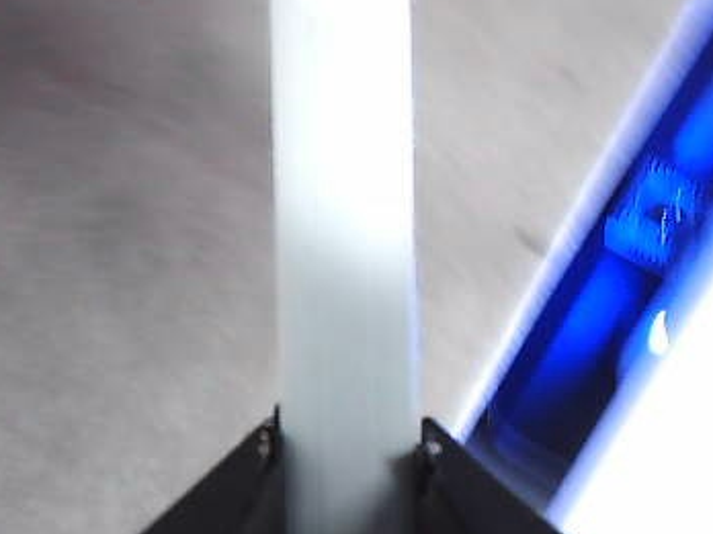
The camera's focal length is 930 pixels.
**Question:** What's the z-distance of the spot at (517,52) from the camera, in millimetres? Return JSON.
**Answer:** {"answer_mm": 259}

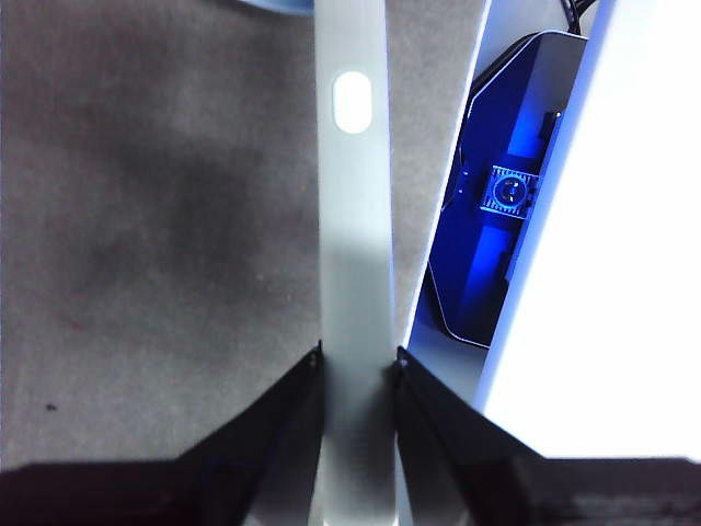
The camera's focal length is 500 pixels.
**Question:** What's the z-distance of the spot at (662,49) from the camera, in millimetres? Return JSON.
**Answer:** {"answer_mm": 204}

